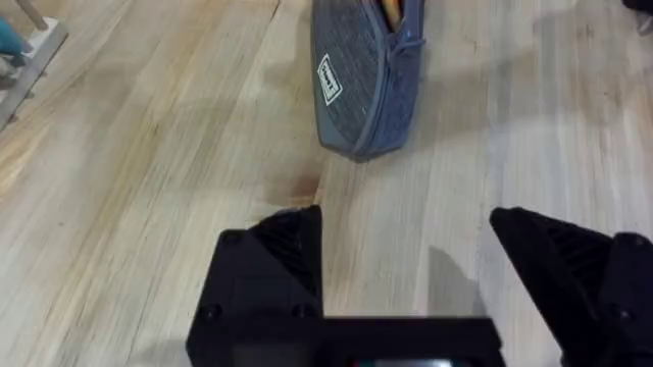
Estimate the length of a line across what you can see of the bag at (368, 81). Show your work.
Real size ≈ 8.7 cm
Endpoints: (313, 81), (418, 81)
Size in pixels = 418 − 313 = 105 px
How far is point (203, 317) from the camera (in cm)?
9.0
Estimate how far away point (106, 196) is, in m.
0.29
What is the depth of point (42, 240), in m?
0.27
